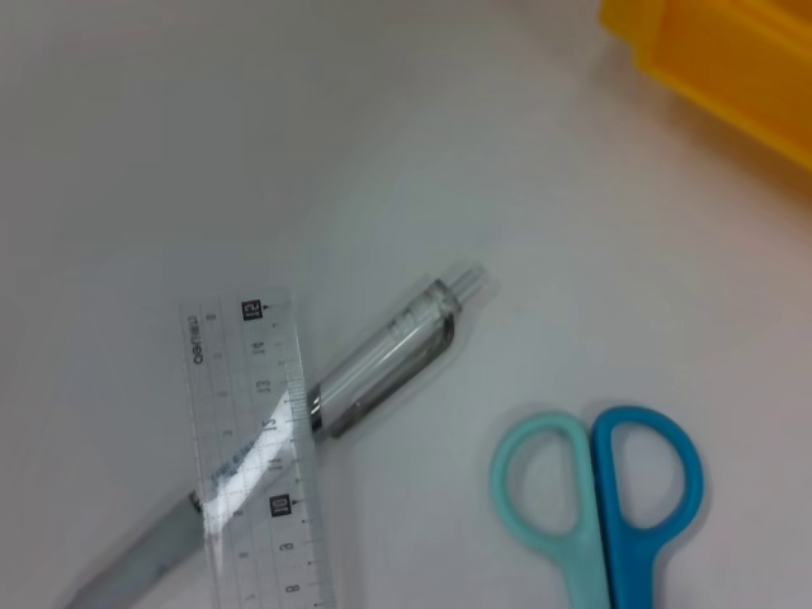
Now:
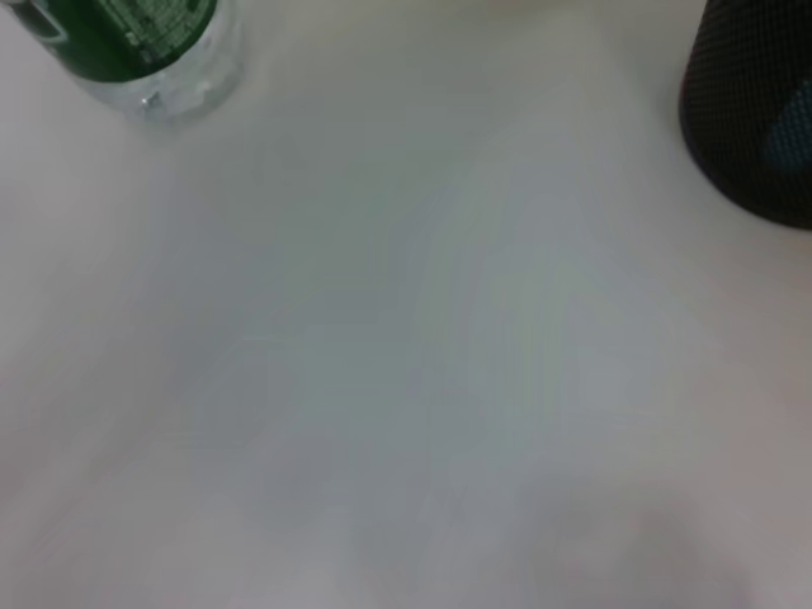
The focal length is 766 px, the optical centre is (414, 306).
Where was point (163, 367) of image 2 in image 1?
out of view
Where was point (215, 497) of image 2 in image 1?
out of view
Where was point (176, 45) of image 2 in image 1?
out of view
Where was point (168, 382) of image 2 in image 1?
out of view
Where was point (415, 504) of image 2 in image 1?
[78, 235]
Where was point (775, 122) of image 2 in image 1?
out of view
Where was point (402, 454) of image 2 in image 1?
[61, 194]
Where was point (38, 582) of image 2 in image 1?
out of view
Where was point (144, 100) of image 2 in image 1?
out of view
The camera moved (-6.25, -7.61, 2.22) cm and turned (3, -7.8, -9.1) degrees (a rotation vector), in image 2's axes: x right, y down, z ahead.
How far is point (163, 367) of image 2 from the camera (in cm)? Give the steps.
Same point in image 1: out of view, so can't triangulate
Depth by eye ~ 23.7 cm
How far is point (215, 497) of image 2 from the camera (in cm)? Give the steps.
Same point in image 1: out of view, so can't triangulate
Depth by eye ~ 22.3 cm
